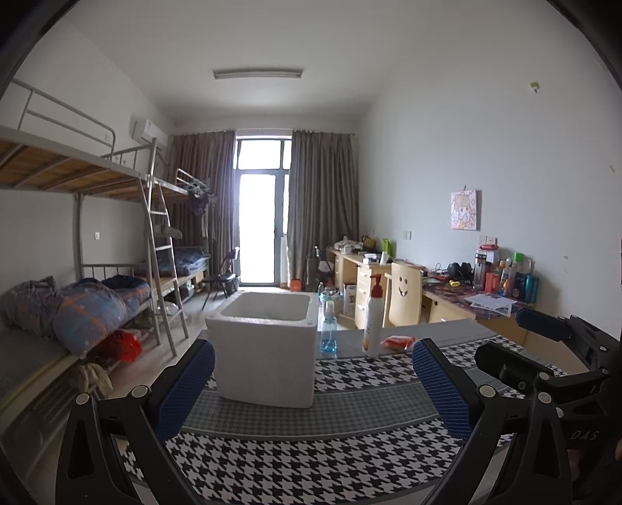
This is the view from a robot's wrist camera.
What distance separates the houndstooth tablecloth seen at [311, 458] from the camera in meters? 0.248 m
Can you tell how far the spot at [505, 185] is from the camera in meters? 1.067 m
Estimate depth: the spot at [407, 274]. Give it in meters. 1.320 m
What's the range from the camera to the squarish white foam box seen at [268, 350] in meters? 0.334 m
